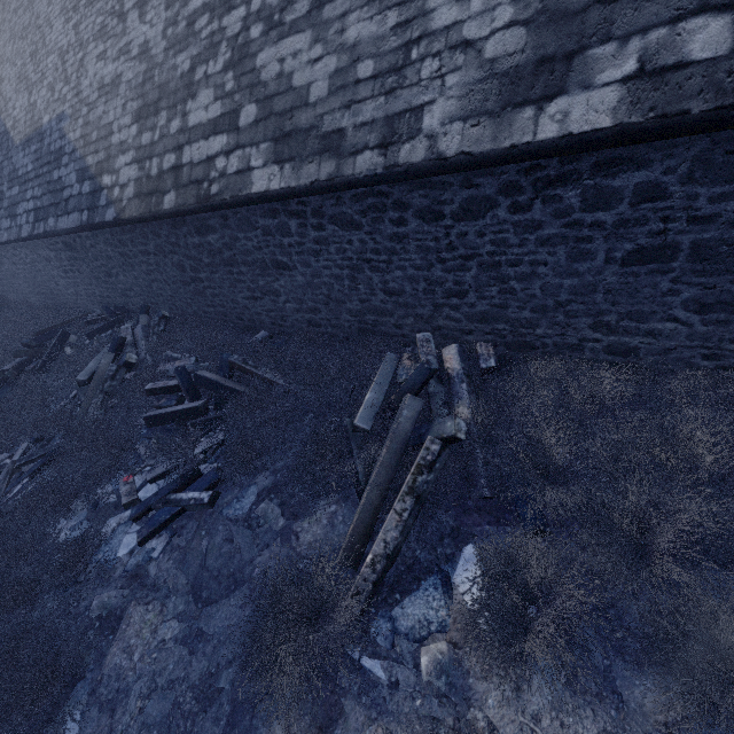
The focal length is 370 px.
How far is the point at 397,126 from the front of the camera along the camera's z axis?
364cm

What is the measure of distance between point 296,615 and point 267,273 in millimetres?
4859

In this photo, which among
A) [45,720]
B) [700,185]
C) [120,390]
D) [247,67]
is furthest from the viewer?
[120,390]

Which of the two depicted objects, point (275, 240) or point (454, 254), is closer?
point (454, 254)

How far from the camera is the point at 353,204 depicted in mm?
4406

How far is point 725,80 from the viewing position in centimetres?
235

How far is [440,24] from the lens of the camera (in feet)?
11.3

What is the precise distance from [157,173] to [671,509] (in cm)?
805

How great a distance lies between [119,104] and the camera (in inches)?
270

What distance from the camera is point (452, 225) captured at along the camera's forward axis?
400 centimetres

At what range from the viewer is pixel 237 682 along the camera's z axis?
3131 mm

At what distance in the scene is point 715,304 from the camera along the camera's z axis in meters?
3.36

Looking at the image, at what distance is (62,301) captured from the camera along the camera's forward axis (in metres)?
12.7

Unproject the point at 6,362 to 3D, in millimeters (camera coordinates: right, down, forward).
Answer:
(-10343, -115, 10523)

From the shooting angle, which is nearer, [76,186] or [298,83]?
[298,83]

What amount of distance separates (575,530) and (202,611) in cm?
398

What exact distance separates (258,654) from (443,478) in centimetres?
240

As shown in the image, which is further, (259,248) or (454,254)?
(259,248)

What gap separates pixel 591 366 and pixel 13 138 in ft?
50.2

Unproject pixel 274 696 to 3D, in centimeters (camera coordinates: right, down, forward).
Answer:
(-79, 280, 312)

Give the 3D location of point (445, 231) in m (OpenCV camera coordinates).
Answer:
(0.88, -1.52, 4.09)

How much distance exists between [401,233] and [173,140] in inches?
169

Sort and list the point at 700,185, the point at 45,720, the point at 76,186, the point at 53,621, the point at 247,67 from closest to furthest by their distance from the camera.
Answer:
the point at 700,185
the point at 45,720
the point at 53,621
the point at 247,67
the point at 76,186
